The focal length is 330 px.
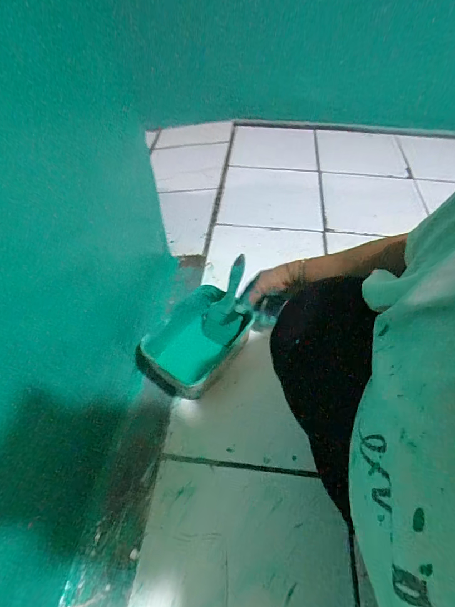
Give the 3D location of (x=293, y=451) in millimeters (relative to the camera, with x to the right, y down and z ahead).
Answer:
(112, 251, 560)

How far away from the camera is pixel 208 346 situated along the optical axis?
2.256 ft

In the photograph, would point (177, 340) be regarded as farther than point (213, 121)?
No

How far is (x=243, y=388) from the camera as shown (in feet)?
2.04

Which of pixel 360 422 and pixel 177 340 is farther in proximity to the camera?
pixel 177 340

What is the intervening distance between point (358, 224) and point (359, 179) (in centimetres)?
15.5

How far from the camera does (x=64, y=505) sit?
1.600 feet

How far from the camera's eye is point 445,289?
199 mm

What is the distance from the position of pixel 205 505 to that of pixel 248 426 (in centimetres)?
14.0

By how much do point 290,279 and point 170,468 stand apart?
1.234 feet

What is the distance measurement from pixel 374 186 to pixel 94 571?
4.164 feet

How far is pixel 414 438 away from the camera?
0.19 metres

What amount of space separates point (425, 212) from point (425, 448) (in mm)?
1217

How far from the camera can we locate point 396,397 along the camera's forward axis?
8.40 inches

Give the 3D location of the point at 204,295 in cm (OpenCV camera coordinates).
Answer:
(-4.9, -1.6, 69.4)

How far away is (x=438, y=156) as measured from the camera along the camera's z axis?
1.26 meters

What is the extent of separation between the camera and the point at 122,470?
536 millimetres

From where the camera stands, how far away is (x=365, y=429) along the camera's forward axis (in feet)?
0.76

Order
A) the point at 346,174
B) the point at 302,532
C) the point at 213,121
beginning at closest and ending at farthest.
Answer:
the point at 302,532 < the point at 346,174 < the point at 213,121

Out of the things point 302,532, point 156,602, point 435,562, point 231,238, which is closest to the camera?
point 435,562

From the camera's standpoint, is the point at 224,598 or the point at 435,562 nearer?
the point at 435,562

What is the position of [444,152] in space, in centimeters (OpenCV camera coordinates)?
(87.1, -60.6, 132.1)

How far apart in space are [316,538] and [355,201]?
102.3 cm
